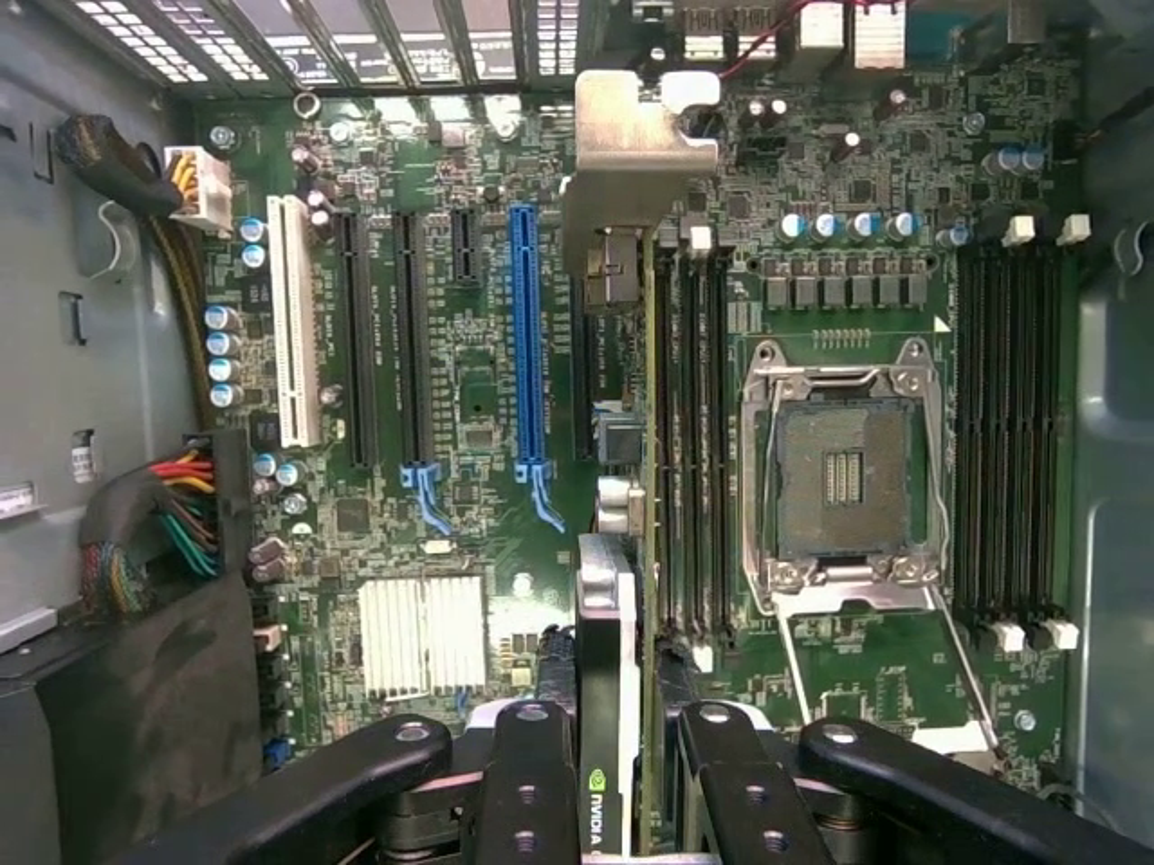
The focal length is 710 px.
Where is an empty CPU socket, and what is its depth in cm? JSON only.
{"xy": [850, 478], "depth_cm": 26.8}
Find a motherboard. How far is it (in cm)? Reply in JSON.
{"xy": [449, 543], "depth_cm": 26.5}
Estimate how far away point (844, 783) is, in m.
0.094
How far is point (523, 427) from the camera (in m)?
0.258
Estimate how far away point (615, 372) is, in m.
0.262
